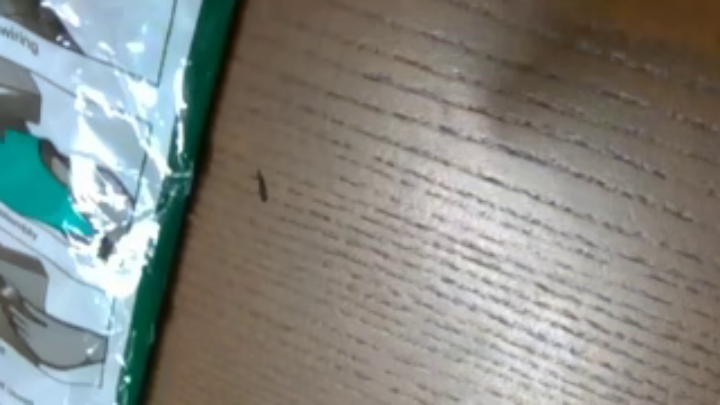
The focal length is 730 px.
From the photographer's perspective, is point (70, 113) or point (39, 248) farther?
point (39, 248)

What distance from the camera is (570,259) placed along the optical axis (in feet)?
0.450

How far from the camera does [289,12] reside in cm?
14.5

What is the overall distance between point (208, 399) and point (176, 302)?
0.100ft

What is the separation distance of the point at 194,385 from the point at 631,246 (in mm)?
126

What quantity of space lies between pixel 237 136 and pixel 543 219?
0.068 meters

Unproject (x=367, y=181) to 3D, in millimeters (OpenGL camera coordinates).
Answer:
(2, 4, -152)

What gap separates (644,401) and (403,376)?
5.5 cm

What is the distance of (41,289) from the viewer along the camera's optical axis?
0.195m

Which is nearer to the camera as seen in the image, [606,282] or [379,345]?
[606,282]

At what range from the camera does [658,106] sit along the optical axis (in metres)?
0.120

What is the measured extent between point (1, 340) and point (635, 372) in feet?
0.557

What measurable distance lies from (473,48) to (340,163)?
0.124 ft

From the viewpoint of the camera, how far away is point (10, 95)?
172 millimetres

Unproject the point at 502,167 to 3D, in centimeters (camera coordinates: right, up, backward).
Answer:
(2.7, 0.7, -13.7)

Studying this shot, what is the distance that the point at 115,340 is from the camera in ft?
0.633

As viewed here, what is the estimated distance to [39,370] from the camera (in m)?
0.210

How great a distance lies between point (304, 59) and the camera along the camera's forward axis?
14.7 centimetres

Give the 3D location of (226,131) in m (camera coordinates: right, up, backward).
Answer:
(-0.028, 0.015, -0.163)

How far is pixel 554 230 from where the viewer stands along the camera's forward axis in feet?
0.448

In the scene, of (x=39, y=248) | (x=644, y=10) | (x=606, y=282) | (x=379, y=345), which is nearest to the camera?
(x=644, y=10)

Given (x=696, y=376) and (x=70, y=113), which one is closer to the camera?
(x=696, y=376)

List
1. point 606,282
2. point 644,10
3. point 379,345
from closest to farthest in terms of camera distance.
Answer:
point 644,10 → point 606,282 → point 379,345
